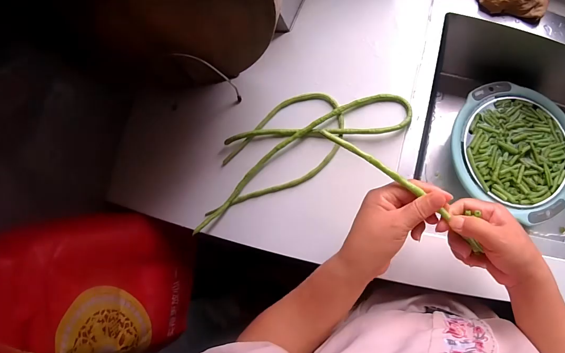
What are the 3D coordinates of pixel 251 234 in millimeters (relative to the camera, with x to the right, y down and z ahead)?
(-48, 82, 473)

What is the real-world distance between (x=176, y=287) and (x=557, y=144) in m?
0.793

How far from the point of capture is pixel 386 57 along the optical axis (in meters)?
0.461

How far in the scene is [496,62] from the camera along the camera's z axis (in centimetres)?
64.0

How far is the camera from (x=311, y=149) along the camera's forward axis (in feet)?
1.516

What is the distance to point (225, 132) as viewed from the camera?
52.3cm

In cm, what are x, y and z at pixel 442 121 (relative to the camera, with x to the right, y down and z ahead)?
(32.3, -12.2, 60.6)

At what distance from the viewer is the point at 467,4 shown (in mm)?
443

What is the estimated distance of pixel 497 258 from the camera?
25.0 cm

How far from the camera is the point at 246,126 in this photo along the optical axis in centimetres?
51.1

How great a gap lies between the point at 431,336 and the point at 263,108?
40.0cm

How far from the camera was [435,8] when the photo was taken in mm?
453

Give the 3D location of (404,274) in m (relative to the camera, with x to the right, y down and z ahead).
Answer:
(0.160, 0.133, 0.397)

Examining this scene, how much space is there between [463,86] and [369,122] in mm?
530

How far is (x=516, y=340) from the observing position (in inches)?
9.50
